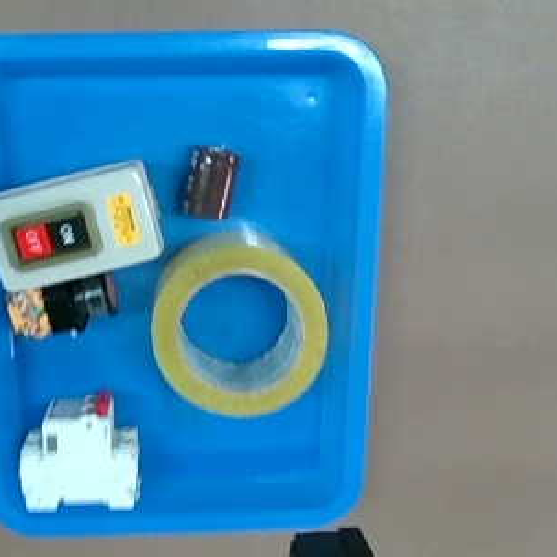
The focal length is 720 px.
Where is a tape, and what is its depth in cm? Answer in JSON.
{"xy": [252, 388], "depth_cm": 46.3}
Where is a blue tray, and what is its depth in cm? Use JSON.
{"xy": [39, 107], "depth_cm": 44.8}
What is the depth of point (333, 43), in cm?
41.8
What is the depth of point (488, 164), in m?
0.466
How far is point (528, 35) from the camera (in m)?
0.443
